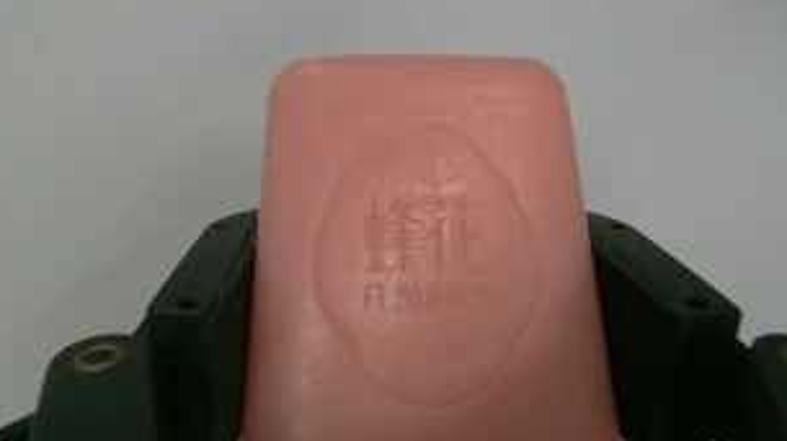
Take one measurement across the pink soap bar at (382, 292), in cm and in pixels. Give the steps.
Actual span ≈ 4.9 cm
Opposite edges: (256, 292), (594, 292)
Span in pixels = 594 − 256 = 338 px
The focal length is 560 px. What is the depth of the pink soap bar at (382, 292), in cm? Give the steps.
Depth = focal length × actual span ÷ span in pixels = 560 × 4.9 ÷ 338 = 8.1 cm
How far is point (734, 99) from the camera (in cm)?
16.4
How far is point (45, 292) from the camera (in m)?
0.141
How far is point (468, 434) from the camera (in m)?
0.071
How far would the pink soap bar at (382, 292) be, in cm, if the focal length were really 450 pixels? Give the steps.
Depth = focal length × actual span ÷ span in pixels = 450 × 4.9 ÷ 338 = 6.5 cm
